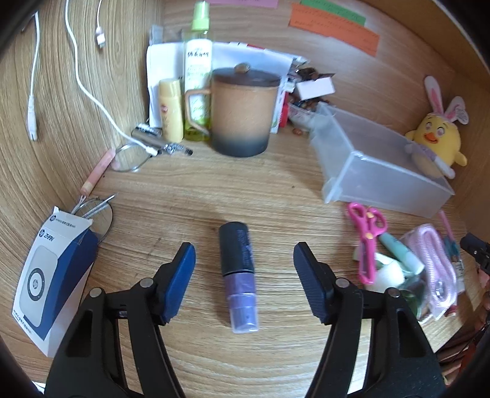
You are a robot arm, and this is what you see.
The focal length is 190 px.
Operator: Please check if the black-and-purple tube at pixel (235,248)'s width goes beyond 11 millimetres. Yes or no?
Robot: Yes.
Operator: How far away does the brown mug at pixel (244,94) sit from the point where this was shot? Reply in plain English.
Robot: Somewhere near 191 millimetres.
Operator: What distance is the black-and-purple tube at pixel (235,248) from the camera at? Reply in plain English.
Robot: Maybe 139 millimetres.
